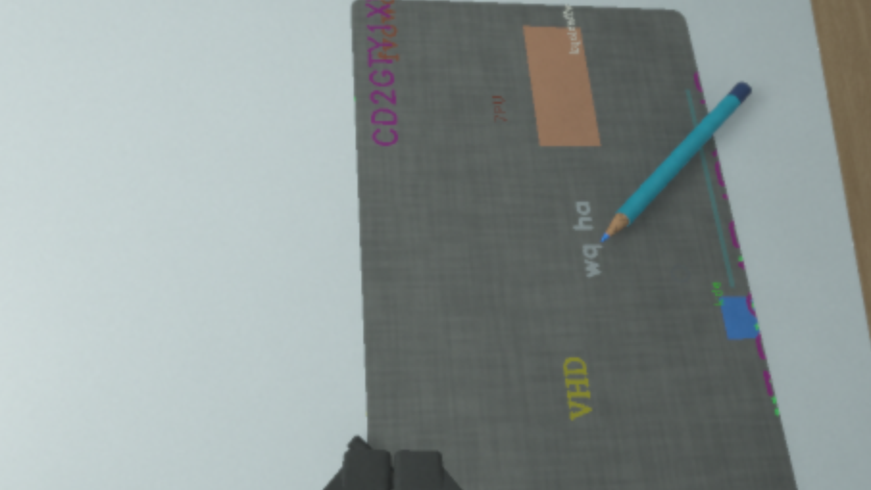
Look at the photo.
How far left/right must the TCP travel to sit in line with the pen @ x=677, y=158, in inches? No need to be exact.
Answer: right by 6
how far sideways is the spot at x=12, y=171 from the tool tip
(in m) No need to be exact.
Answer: left by 0.19
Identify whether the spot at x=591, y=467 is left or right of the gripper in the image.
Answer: right
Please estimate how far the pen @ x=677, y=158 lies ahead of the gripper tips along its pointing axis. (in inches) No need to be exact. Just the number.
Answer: 10
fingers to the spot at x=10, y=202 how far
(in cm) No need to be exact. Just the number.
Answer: 28
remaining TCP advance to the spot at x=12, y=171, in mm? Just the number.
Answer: 217
